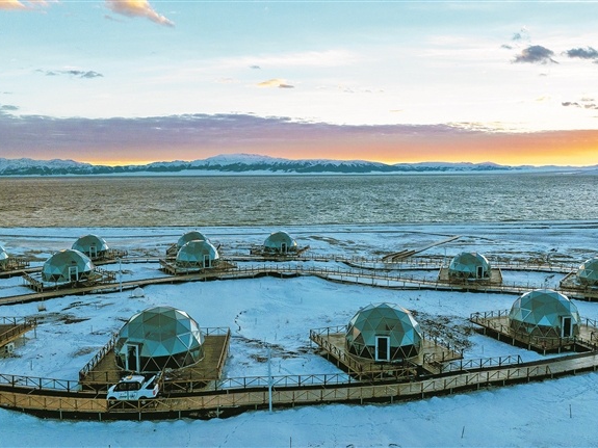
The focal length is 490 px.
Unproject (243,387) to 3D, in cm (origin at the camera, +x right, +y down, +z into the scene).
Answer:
(-296, 884, 2692)

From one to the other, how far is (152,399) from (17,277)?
132ft

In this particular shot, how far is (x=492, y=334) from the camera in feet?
117

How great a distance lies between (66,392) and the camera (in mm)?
25966

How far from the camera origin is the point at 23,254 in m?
75.7

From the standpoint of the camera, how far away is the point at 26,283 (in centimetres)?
5301

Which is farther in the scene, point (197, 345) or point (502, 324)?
point (502, 324)

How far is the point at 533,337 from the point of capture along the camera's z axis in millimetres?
33003

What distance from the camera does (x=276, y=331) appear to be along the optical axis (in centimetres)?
3746

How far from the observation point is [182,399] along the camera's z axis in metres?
25.3

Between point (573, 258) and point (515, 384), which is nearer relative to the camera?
point (515, 384)

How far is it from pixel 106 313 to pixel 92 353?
9.96 meters

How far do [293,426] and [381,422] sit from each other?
418cm

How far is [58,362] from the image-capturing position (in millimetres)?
31225

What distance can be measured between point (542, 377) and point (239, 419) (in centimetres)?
1711

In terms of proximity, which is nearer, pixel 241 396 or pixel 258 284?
pixel 241 396

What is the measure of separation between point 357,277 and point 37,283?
32880 millimetres

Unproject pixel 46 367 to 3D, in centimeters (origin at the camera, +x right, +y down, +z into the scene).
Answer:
(-1517, 864, 3048)

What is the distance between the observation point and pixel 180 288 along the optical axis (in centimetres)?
5046

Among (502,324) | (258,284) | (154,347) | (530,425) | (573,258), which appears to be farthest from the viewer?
(573,258)

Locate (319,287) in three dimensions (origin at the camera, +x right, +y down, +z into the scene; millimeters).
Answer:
(2159, 6485, 50421)

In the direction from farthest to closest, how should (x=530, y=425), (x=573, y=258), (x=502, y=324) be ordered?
1. (x=573, y=258)
2. (x=502, y=324)
3. (x=530, y=425)

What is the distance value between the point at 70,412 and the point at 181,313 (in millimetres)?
8585
